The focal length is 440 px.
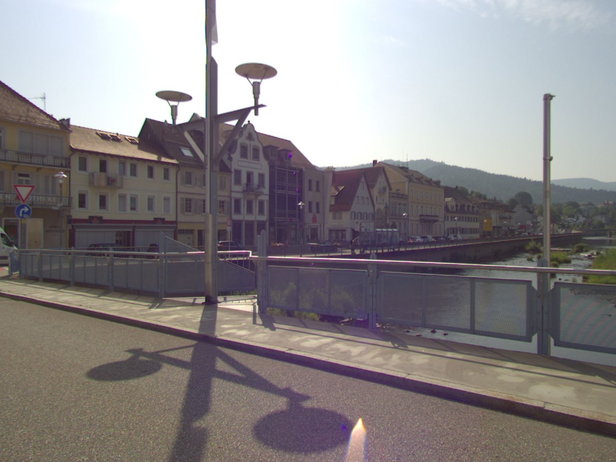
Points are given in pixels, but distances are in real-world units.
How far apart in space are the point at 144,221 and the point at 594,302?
1671 inches

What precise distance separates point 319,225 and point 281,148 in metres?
12.9

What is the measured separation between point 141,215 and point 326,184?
107 ft

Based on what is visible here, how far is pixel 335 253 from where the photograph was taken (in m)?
40.7

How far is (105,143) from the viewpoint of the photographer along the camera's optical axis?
139ft

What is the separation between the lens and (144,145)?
157ft

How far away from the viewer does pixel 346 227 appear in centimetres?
7522

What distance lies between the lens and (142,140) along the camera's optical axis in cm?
4941

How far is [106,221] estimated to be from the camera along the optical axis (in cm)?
3958

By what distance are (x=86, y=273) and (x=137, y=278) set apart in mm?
2564

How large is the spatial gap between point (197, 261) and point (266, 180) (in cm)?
4828

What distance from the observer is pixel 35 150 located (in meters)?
34.8

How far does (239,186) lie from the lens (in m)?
53.6

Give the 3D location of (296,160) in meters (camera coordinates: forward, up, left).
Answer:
(67.73, 10.55, 1.79)

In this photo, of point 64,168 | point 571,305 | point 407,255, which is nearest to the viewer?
point 571,305

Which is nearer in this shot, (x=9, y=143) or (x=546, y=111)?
(x=546, y=111)

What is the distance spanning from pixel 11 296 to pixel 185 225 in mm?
36433

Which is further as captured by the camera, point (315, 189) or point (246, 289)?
point (315, 189)

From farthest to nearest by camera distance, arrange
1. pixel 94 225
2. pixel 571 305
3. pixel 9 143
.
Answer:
pixel 94 225 > pixel 9 143 > pixel 571 305

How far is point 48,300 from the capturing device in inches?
390

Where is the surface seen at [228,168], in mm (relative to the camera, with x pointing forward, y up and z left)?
(52187, 7296, 9564)

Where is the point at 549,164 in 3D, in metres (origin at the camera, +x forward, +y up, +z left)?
(5.19, 0.76, -2.82)
